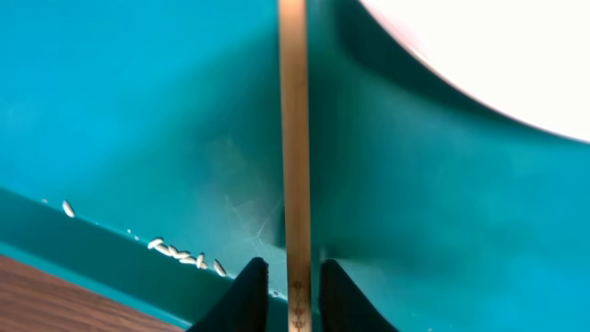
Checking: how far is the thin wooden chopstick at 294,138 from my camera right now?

9.0 cm

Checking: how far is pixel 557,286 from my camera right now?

9.9 cm

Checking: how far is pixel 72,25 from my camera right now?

10.2 cm

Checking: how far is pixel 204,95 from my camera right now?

10.1 cm

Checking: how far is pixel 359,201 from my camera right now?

10.2 cm

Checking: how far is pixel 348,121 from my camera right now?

9.6 cm

